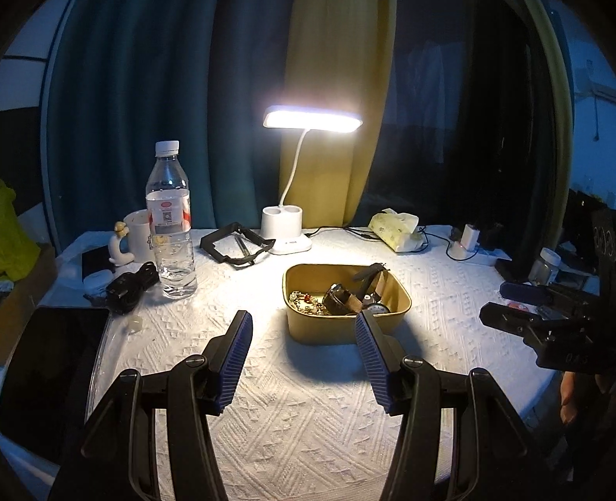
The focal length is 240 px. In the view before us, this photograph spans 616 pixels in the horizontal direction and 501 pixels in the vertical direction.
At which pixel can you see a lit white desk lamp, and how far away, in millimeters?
[312,119], 314 millimeters

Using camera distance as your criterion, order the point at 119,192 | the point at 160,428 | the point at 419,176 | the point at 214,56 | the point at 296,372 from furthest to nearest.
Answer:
1. the point at 419,176
2. the point at 119,192
3. the point at 214,56
4. the point at 296,372
5. the point at 160,428

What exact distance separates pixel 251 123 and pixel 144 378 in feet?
1.699

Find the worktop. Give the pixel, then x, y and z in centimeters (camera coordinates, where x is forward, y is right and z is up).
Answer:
(291,418), at (18.9, -1.5, -16.1)

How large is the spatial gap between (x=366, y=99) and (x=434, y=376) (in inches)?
21.48

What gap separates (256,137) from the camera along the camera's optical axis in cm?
48.6

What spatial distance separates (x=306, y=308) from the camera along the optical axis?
0.329m

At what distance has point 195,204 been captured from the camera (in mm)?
510

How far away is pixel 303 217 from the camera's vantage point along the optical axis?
1.967 feet

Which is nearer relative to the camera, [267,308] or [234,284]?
[267,308]

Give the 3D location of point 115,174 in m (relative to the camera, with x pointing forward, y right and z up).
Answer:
(0.405, -0.449, 0.178)

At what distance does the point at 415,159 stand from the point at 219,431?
0.810 m

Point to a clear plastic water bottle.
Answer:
(170, 223)

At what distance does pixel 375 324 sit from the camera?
0.103m

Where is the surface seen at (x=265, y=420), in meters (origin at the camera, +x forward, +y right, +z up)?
(0.183, -0.040, -0.161)

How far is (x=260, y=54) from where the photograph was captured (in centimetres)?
38.6

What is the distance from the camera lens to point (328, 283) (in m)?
0.367

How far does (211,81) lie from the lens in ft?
1.250

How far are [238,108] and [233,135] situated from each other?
61mm

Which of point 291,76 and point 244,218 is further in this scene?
point 244,218
